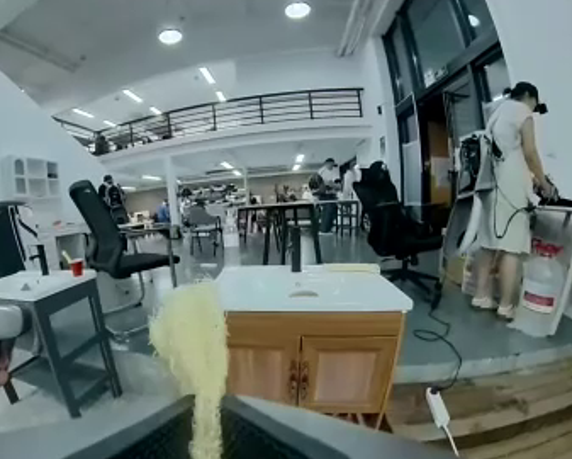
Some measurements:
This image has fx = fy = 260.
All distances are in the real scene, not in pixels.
As the crow flies, the point at column 433, row 179 to the point at column 179, row 111 is 5.9 meters.
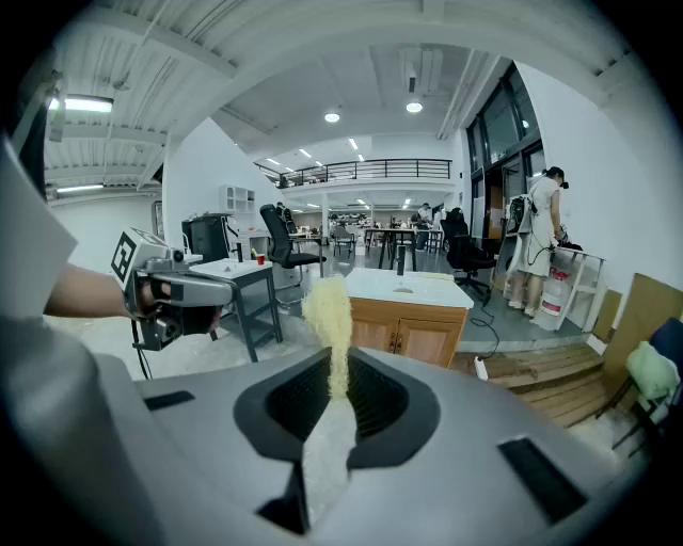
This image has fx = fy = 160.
As the crow flies, the point at column 305, row 335 to the point at column 375, row 302 is 0.9 meters.
